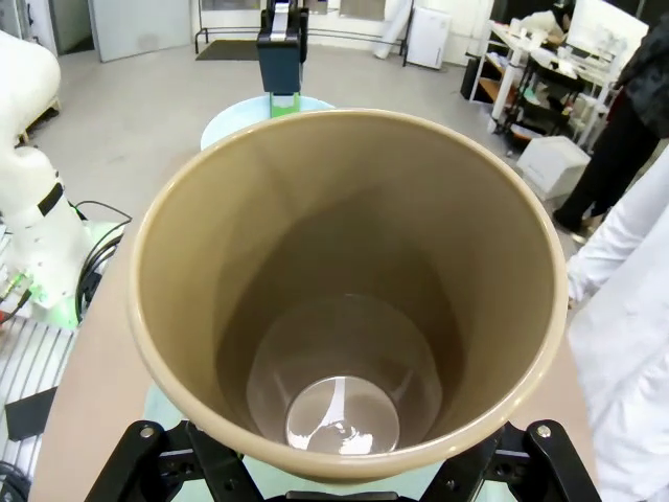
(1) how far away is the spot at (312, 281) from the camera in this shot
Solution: 15.3 cm.
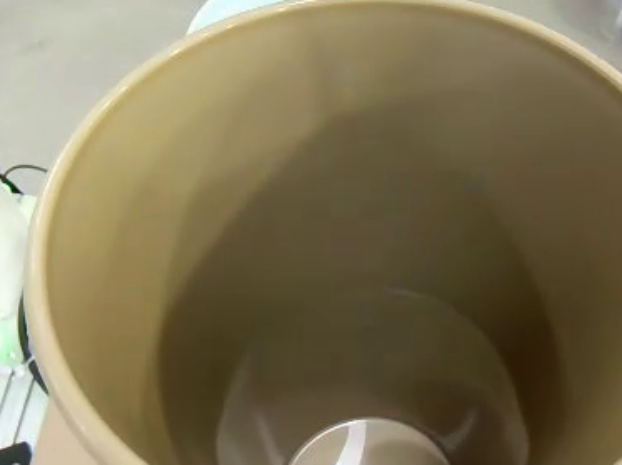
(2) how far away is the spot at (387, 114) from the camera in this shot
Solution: 13.1 cm.
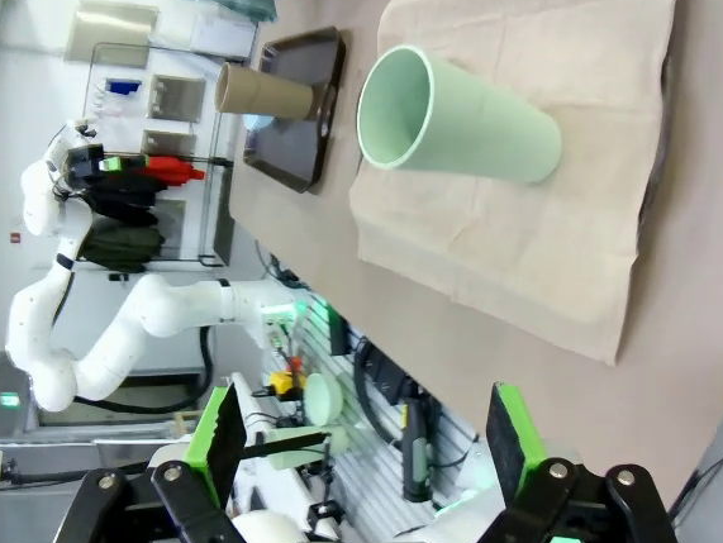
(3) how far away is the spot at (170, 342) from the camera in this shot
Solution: 441.9 cm.
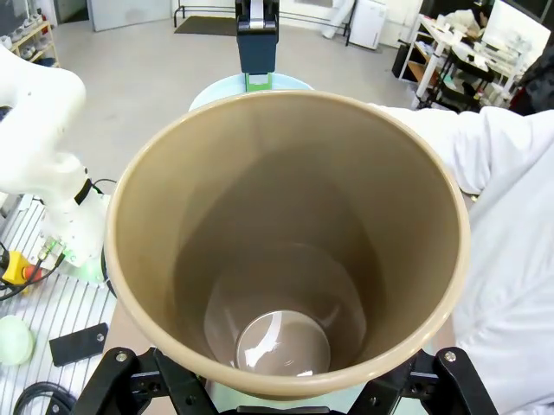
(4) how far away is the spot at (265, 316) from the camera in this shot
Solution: 17.5 cm.
